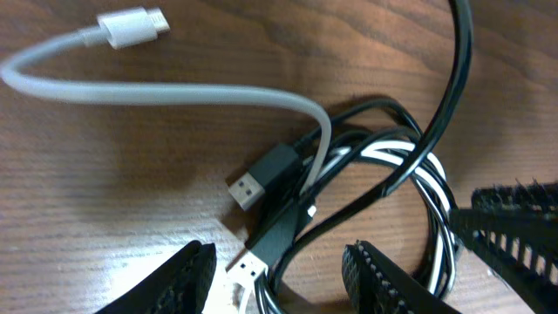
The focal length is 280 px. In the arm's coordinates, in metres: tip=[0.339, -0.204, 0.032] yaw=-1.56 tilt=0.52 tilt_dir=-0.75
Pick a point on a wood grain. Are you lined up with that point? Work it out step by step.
Wood grain: at (115, 171)
Where the gripper would land: (250, 225)
Offset right in the picture ≈ -0.054 m
Offset up in the picture ≈ 0.027 m
Picture right, in the arm's axes = (cos(yaw), sin(yaw)) = (cos(-1.56), sin(-1.56)) = (0.011, -1.000)
Picture up, in the arm's axes = (-sin(yaw), cos(yaw)) = (1.000, 0.011)
Move = offset right * picture right + offset up * picture up = -0.054 * (0.011, -1.000) + 0.027 * (1.000, 0.011) = (0.026, 0.054) m
Goal = tip + move = (0.339, -0.204) + (0.026, 0.054) = (0.365, -0.150) m
Length of the move = sqrt(0.026^2 + 0.054^2) = 0.060 m
Lined up (within 0.02 m)? 0.060 >= 0.02, so no
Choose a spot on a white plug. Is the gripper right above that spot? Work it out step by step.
White plug: at (132, 25)
Where the gripper would land: (250, 225)
Offset right in the picture ≈ -0.045 m
Offset up in the picture ≈ 0.081 m
Picture right, in the arm's axes = (cos(yaw), sin(yaw)) = (cos(-1.56), sin(-1.56)) = (0.011, -1.000)
Picture up, in the arm's axes = (-sin(yaw), cos(yaw)) = (1.000, 0.011)
Move = offset right * picture right + offset up * picture up = -0.045 * (0.011, -1.000) + 0.081 * (1.000, 0.011) = (0.081, 0.046) m
Goal = tip + move = (0.339, -0.204) + (0.081, 0.046) = (0.420, -0.158) m
Length of the move = sqrt(0.081^2 + 0.046^2) = 0.093 m
Lined up (within 0.02 m)? 0.093 >= 0.02, so no
